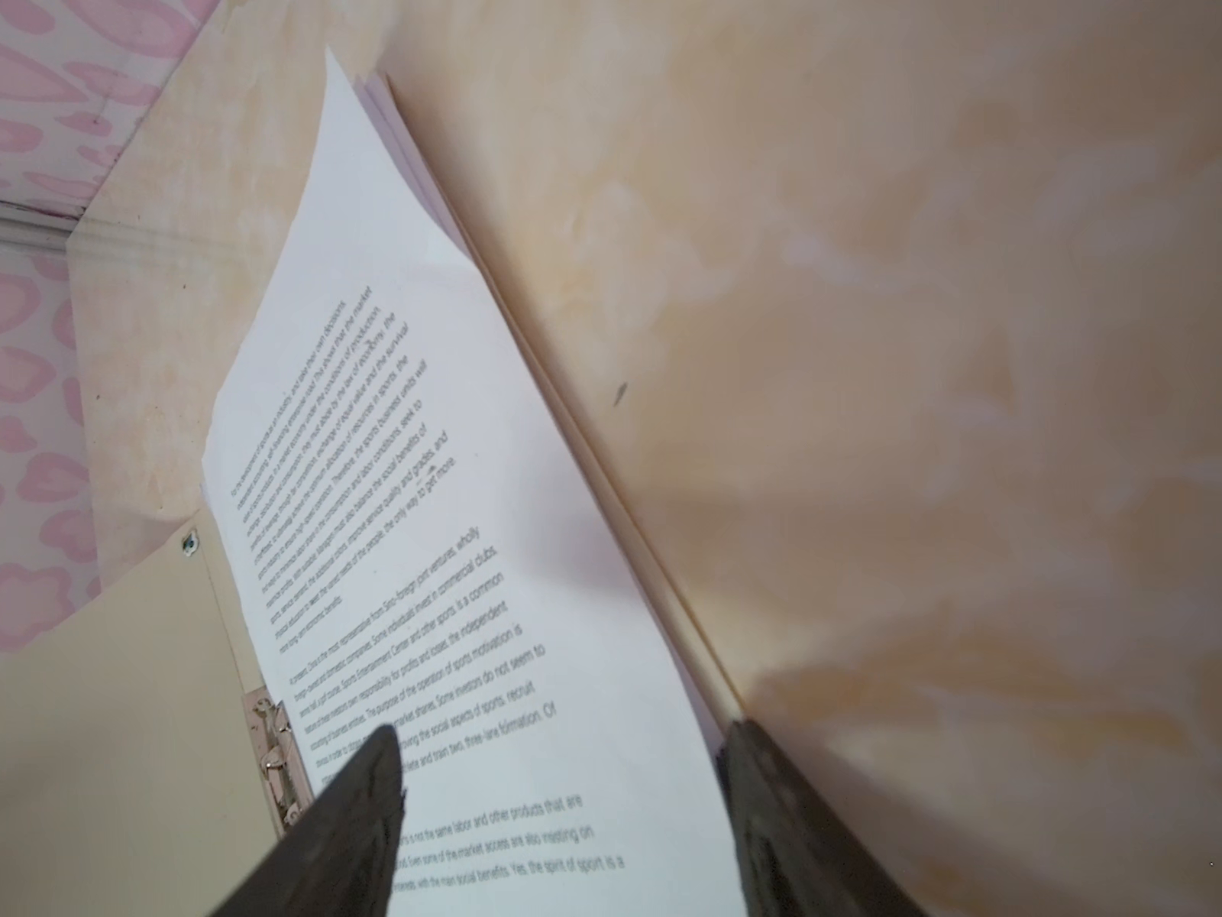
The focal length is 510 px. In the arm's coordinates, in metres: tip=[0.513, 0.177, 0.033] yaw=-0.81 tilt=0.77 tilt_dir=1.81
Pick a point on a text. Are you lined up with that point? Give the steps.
Text: at (470, 556)
Going straight down, the gripper lands at: (625, 697)
Offset right in the picture ≈ -0.046 m
Offset up in the picture ≈ 0.022 m
Picture right, in the arm's axes = (cos(yaw), sin(yaw)) = (cos(-0.81), sin(-0.81)) = (0.689, -0.724)
Picture up, in the arm's axes = (-sin(yaw), cos(yaw)) = (0.724, 0.689)
Move = offset right × picture right + offset up × picture up = -0.046 × (0.689, -0.724) + 0.022 × (0.724, 0.689) = (-0.016, 0.048) m
Target = tip + move = (0.513, 0.177) + (-0.016, 0.048) = (0.497, 0.225) m
Length of the move = √((-0.016)² + 0.048²) = 0.051 m
Lined up (within 0.02 m)? 0.051 ≥ 0.02, so no
